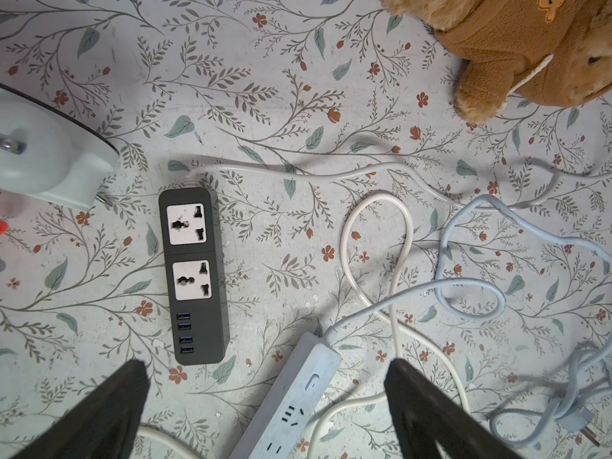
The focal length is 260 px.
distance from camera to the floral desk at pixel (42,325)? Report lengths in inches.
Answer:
8.8 in
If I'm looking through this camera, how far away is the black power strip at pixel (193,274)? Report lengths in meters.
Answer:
0.227 m
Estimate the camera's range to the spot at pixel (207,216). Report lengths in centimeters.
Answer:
22.5 cm
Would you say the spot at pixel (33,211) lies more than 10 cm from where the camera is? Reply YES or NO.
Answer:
YES
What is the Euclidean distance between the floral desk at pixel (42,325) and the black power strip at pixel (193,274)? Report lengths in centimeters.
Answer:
16.4 cm
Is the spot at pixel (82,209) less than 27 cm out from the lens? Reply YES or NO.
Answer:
YES
